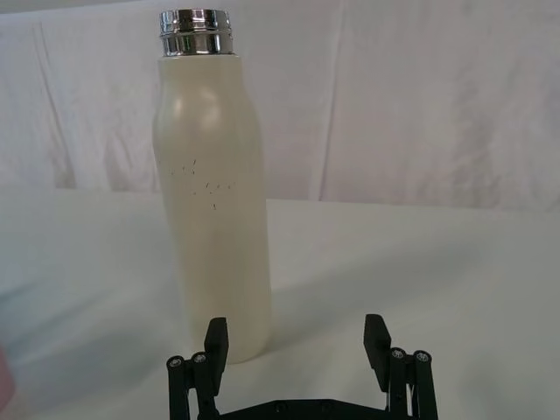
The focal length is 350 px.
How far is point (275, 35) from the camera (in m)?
0.506
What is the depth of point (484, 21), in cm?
44.6
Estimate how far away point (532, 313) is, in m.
0.283
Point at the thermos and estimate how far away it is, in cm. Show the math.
Pixel: (216, 192)
Edges: (162, 191), (263, 179)
Span in pixels = √((263 − 162)² + (191 − 179)²) = 102 px
Real span ≈ 6.3 cm
Distance from the camera = focal length × real span ÷ span in pixels = 350 × 6.3 ÷ 102 = 21.6 cm
